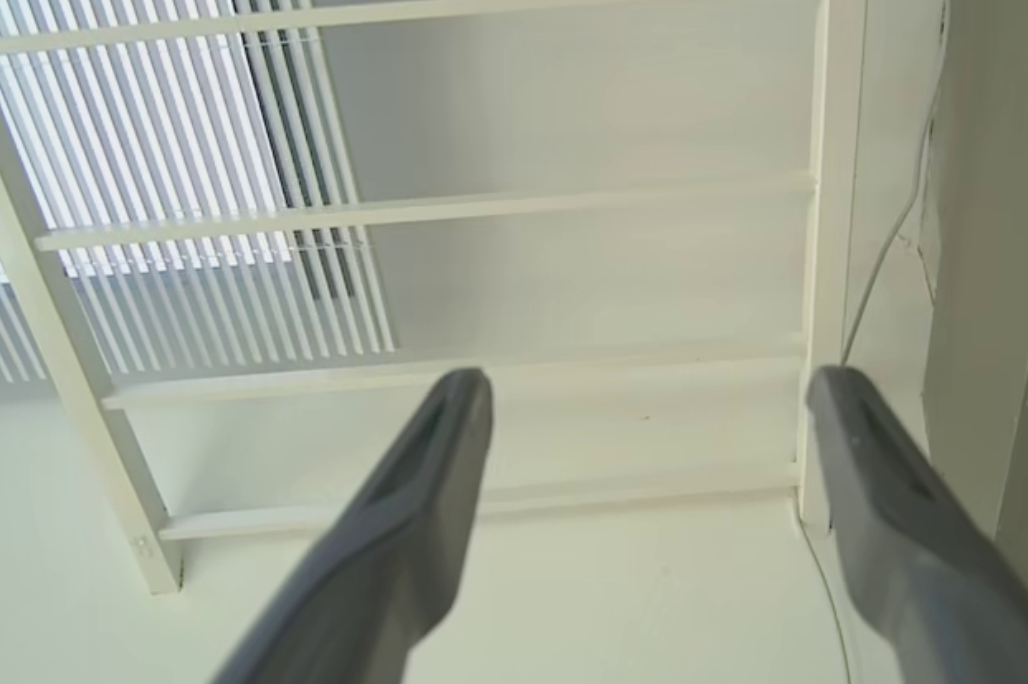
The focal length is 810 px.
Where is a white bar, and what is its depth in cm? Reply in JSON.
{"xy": [782, 184], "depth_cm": 84.2}
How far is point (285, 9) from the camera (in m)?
0.850
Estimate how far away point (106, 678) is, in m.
1.065
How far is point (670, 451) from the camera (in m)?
1.087
